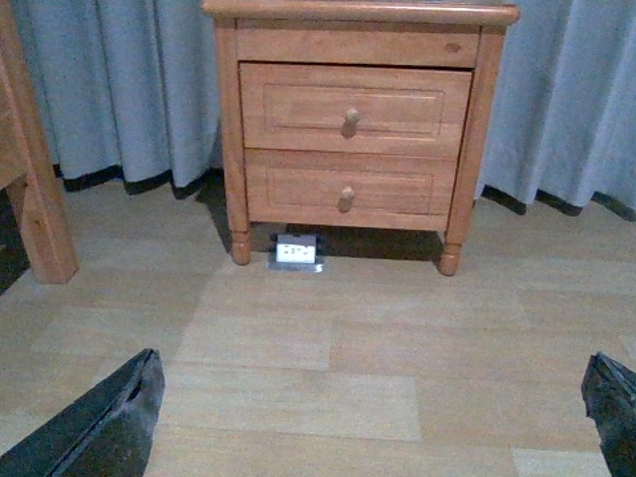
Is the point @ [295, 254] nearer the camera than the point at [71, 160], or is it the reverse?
the point @ [295, 254]
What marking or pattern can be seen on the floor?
Wood-look planks with visible seams
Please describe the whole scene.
A wooden cabinet with drawers stands on a pale plank floor in front of blue-grey curtains, with part of another wooden piece of furniture at the left. A small device with a pale top sits on the floor near the cabinet's front left leg. Dark gripper fingers show at the lower left and right edges.
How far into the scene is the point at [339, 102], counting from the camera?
89.3cm
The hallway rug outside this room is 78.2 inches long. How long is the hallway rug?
78.2 inches
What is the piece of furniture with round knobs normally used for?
It is used for storing things such as clothes or small household items in its drawers.
